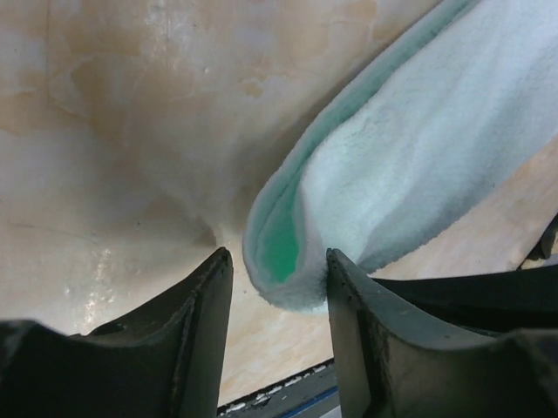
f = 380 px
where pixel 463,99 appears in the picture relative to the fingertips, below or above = above
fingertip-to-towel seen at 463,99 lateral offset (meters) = 0.081 to the right
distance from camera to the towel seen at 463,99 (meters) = 0.164
